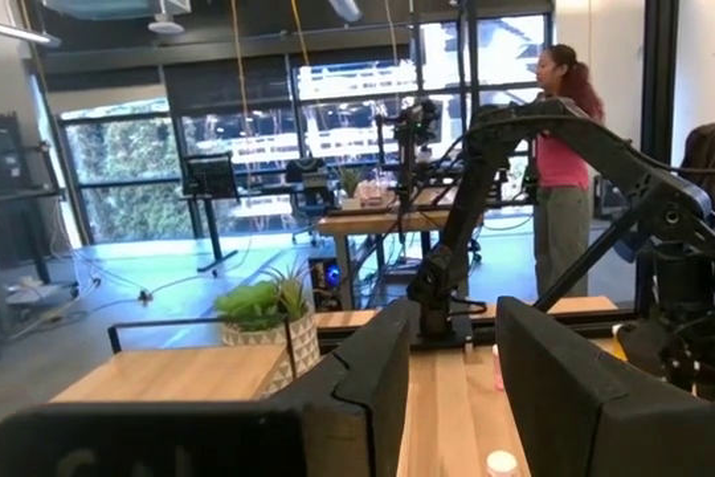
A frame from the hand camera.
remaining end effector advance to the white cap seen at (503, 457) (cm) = 21.1
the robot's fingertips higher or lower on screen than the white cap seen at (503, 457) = higher
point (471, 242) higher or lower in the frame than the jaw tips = higher
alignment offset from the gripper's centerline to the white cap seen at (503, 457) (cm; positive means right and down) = [7.5, 27.0]
